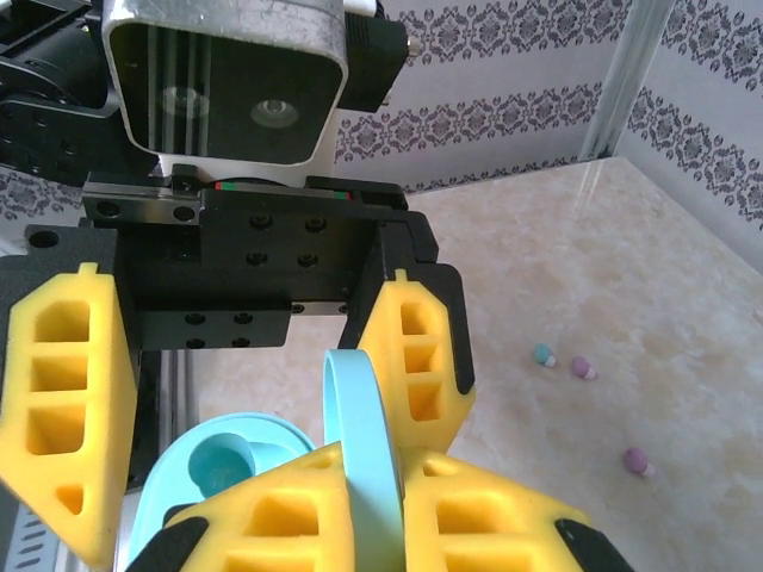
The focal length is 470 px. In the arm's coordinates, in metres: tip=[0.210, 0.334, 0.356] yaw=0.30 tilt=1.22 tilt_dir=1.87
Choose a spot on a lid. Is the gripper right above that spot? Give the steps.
Lid: pixel (353, 393)
Spot straight below the gripper: (384, 468)
Gap right in the image ≈ -0.005 m
Gap up in the image ≈ 0.005 m
Image right, in the arm's axes = (cos(yaw), sin(yaw)) = (cos(0.30), sin(0.30)) = (0.955, 0.296)
Image up, in the arm's axes = (-sin(yaw), cos(yaw)) = (-0.296, 0.955)
Move = gap right × image right + gap up × image up = -0.005 × (0.955, 0.296) + 0.005 × (-0.296, 0.955) = (-0.006, 0.003) m
New position = tip + move = (0.210, 0.334) + (-0.006, 0.003) = (0.204, 0.337) m
Distance to move = √((-0.006)² + 0.003²) = 0.007 m
Lined up (within 0.02 m)? 0.007 < 0.02, so yes
